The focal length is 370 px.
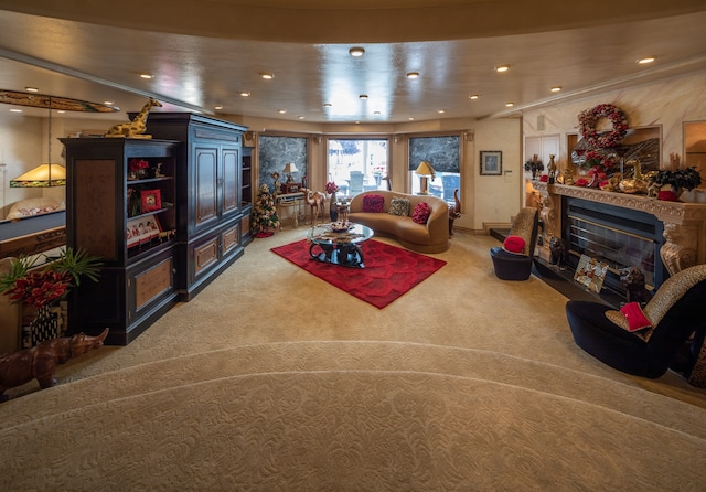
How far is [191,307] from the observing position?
417 cm

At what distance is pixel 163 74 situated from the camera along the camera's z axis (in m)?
4.11

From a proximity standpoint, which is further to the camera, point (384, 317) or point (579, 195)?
point (579, 195)

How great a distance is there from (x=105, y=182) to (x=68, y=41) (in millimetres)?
1152

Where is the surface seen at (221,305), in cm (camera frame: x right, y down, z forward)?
(-152, 68, 424)

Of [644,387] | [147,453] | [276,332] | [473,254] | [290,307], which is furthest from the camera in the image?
[473,254]

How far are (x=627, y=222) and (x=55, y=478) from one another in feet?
17.5

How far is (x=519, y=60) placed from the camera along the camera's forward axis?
3.52 metres

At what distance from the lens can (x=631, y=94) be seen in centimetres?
431

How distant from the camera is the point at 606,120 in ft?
15.3

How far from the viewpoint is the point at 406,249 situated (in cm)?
692

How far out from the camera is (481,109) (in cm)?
689

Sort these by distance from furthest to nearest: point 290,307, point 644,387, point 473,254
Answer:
1. point 473,254
2. point 290,307
3. point 644,387

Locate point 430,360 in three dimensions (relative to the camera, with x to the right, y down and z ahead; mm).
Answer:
(629, 924, 2971)

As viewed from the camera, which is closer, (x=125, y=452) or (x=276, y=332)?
(x=125, y=452)

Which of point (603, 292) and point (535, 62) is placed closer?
point (535, 62)

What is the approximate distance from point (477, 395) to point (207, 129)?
4.46 metres

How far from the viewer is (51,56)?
11.2 ft

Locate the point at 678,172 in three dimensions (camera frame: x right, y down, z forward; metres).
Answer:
(2.97, -0.67, 3.35)

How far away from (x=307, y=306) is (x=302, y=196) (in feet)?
18.3

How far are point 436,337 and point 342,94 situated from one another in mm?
3663

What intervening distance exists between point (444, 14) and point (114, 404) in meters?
3.50

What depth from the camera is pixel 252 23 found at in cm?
295
